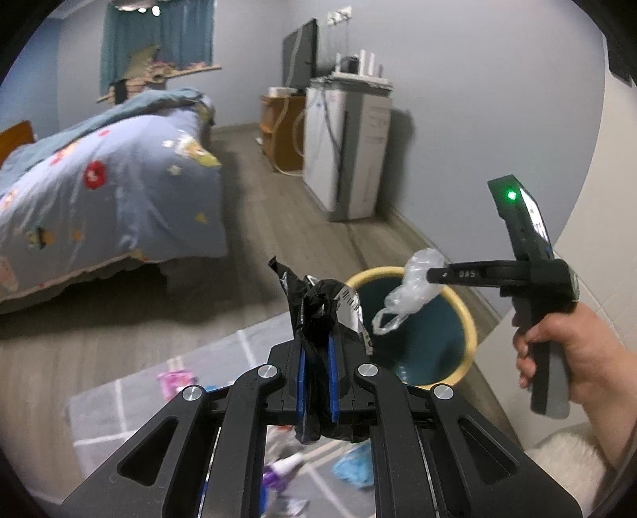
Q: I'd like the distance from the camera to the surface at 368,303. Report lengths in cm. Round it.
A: 48 cm
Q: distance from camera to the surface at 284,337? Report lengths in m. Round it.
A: 0.38 m
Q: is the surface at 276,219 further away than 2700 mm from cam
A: Nope
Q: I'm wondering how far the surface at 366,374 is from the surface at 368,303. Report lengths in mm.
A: 418 mm
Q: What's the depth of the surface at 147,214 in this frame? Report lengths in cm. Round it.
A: 47 cm
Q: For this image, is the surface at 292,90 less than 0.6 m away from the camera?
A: Nope
